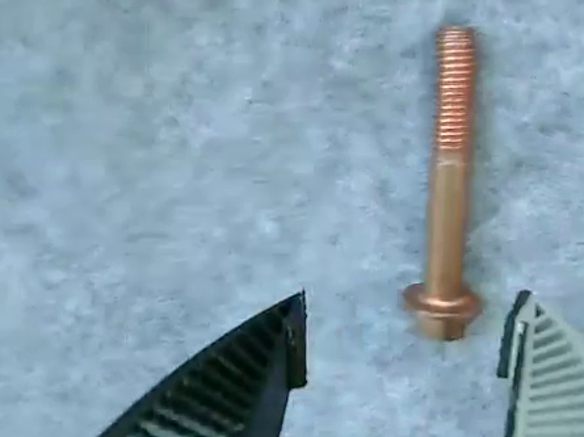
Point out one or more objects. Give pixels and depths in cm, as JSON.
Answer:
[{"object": "copper bolt", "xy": [446, 167], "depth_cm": 13.3}, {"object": "carpet", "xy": [114, 104], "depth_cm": 15.0}]

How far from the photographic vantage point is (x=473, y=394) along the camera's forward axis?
0.529 feet

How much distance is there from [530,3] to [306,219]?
0.234ft

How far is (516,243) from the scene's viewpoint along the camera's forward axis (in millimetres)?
142

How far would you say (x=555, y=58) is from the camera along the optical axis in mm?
125

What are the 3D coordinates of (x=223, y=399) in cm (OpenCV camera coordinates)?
(-1.1, 2.9, 9.5)

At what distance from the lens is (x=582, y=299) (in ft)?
0.474

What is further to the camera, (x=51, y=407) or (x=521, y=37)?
(x=51, y=407)

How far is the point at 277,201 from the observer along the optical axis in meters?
0.152

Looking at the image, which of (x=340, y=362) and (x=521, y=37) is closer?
(x=521, y=37)

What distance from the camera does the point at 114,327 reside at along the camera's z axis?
0.180m

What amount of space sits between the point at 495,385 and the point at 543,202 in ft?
0.176

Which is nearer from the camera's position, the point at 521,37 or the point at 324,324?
the point at 521,37

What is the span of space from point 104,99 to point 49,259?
53mm

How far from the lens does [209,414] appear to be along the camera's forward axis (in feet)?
0.303

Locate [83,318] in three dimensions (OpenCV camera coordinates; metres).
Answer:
(-0.062, 0.029, 0.181)

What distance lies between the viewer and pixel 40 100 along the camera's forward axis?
0.154m
